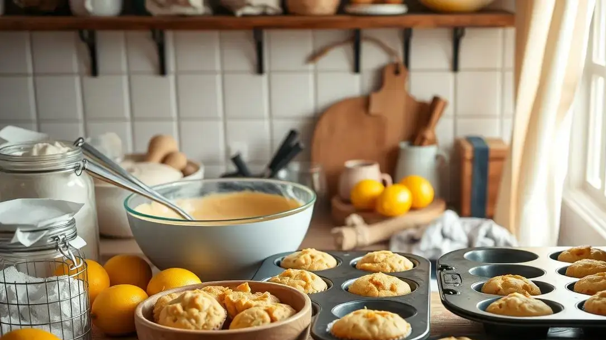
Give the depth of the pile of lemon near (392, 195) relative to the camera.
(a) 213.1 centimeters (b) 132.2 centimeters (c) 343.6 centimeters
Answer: a
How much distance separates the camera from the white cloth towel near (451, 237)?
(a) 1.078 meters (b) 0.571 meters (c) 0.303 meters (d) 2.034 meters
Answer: d
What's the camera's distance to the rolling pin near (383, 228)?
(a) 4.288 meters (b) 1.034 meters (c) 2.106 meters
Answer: c
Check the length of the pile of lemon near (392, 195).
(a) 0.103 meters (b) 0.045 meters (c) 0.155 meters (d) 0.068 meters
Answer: c
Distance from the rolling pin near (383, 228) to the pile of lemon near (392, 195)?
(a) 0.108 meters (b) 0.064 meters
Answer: b
